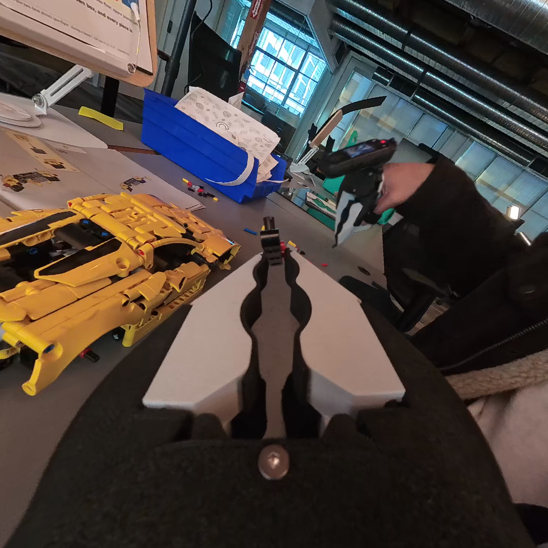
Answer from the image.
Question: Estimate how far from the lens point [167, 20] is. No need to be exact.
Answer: 159 inches.

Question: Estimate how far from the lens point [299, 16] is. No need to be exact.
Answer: 192 inches.

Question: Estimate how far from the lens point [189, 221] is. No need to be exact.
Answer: 12 inches.

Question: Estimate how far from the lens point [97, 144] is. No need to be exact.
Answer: 18 inches.

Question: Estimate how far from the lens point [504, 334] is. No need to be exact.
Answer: 11 inches.

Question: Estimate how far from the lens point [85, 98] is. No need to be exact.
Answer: 111 inches.

